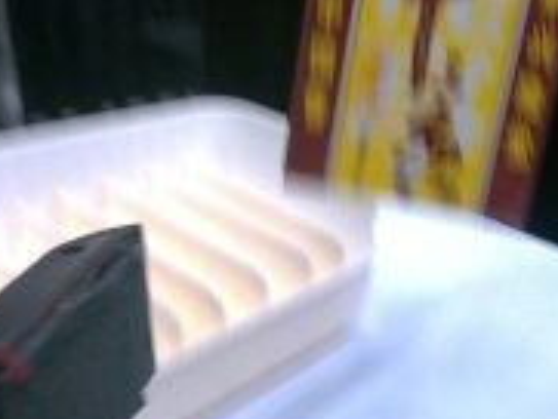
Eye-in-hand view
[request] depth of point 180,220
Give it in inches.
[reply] Approximately 14.3 inches.
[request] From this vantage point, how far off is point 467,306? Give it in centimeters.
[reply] Estimated at 39.6 centimeters.
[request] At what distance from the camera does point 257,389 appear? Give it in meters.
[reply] 0.320 meters, roughly.
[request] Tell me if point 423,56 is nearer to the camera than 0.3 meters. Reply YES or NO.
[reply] YES
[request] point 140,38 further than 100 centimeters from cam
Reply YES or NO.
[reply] YES
